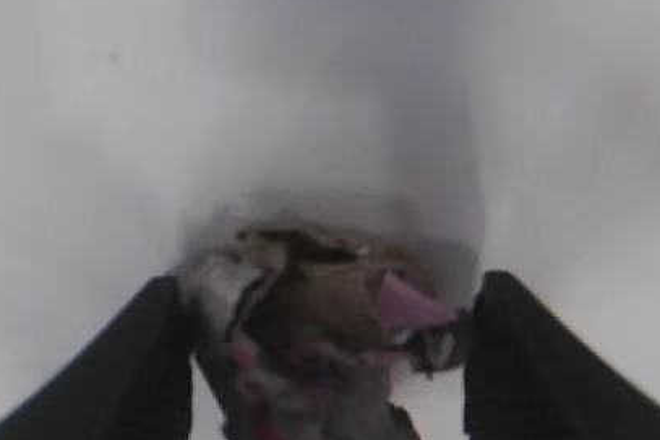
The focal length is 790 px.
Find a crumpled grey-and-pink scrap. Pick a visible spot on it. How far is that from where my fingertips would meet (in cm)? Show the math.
Where the fingertips would meet: at (324, 296), depth ≈ 12.1 cm
Crumpled grey-and-pink scrap: at (328, 398), depth ≈ 10.2 cm
Forward = object depth - fingertip depth = 10.2 - 12.1 = -1.9 cm
Right of the fingertips ≈ 0.1 cm
Down from the fingertips ≈ 0.9 cm
Total distance = √(forward² + right² + down²) = √((-1.9)² + 0.1² + 0.9²) = 2.1 cm
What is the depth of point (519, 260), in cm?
12.5
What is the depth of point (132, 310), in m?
0.102
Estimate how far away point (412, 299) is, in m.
0.105
